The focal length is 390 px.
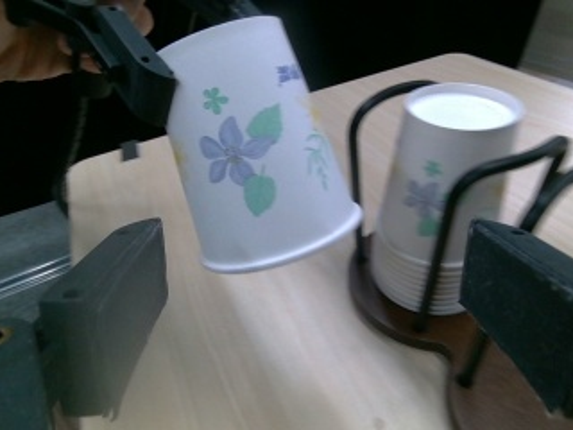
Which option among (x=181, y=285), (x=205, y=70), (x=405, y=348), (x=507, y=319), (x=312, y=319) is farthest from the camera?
(x=181, y=285)

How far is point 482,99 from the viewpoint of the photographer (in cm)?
19.9

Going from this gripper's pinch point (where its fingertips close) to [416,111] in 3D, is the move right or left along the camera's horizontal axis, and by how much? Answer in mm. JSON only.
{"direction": "right", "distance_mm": 56}

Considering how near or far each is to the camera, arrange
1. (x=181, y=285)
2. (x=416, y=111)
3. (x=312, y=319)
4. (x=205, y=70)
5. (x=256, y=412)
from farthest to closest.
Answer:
(x=181, y=285) → (x=312, y=319) → (x=256, y=412) → (x=416, y=111) → (x=205, y=70)

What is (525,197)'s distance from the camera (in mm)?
338

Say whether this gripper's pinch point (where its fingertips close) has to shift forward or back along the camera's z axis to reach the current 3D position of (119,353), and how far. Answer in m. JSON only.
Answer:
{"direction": "back", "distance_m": 0.043}

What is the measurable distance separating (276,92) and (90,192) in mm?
340

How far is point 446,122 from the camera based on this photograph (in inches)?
7.05

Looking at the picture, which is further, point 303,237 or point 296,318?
point 296,318

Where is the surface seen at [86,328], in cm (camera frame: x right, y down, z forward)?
(-3.2, 1.8, 6.1)

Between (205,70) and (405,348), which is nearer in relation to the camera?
(205,70)

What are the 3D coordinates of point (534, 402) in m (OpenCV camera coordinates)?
(0.126, 0.095, 0.199)

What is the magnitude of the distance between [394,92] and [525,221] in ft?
0.36

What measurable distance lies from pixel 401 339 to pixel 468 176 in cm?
11.9

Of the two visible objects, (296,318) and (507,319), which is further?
(296,318)

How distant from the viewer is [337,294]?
276 millimetres

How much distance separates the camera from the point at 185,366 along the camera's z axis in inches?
9.58

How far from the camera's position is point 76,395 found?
0.207ft

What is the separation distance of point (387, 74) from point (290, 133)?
49.9 cm

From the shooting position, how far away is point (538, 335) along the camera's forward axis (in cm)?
6.5

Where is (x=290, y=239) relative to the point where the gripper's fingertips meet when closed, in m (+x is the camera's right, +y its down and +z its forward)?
(-0.005, 0.002, 0.029)

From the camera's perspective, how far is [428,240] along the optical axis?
0.687ft

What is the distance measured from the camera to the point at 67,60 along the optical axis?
24.2 centimetres

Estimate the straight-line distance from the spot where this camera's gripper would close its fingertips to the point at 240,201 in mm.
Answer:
38

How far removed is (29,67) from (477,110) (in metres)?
0.26

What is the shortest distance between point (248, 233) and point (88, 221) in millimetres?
288

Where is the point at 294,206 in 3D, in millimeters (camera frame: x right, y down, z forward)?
(3, -3, 141)
